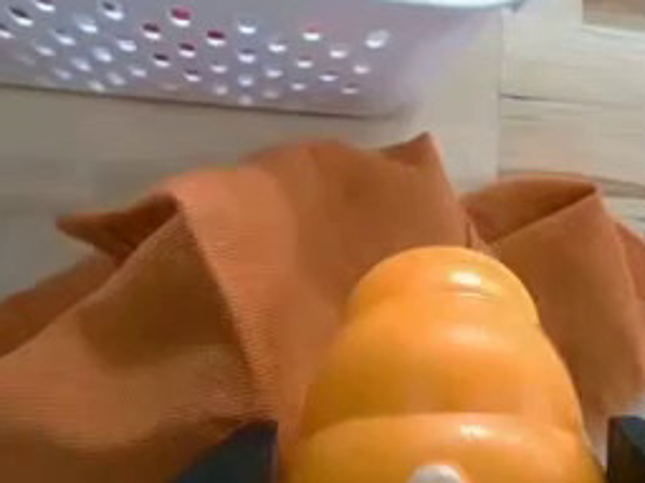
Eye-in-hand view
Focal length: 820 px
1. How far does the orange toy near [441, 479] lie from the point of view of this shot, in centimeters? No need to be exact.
Roughly 8 cm
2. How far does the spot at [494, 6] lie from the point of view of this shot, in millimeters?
Roughly 124 mm
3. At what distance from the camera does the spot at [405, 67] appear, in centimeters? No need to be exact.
Roughly 16 cm
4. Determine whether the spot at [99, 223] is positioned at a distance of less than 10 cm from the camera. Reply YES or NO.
NO
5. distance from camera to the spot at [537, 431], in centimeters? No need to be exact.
Roughly 9 cm
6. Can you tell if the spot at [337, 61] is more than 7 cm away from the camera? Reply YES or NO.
YES
